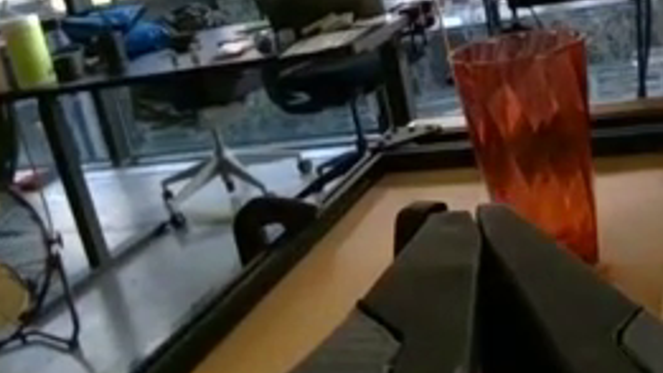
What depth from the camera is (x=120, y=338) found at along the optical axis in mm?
2055

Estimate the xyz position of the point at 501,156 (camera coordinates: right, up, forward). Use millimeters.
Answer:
(117, 21, 557)

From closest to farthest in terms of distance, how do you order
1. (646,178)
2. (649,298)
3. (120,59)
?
(649,298)
(646,178)
(120,59)

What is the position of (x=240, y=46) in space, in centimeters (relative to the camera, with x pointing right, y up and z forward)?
(-21.5, 33.4, 195.9)

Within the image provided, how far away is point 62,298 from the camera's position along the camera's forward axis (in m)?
2.363

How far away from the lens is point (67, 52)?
6.649 ft

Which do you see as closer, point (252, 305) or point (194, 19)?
point (252, 305)

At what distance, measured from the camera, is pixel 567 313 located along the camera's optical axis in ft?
0.237

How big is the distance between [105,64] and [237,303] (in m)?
1.530

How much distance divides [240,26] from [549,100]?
170.3cm

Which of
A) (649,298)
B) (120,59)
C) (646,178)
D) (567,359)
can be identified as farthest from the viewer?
(120,59)

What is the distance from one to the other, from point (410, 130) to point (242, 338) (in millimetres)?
347

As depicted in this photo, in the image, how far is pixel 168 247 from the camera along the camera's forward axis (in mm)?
2552

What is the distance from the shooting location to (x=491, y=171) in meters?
0.568

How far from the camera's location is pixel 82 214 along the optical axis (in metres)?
2.372

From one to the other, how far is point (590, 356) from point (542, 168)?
50.2cm

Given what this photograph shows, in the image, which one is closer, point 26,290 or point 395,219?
point 395,219

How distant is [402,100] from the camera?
1.886 m

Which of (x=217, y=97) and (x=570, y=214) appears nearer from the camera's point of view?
(x=570, y=214)

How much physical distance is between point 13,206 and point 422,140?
62.24 inches

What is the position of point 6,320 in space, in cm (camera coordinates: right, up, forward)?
(-78.2, -32.0, 210.3)

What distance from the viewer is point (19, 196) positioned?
2151 mm
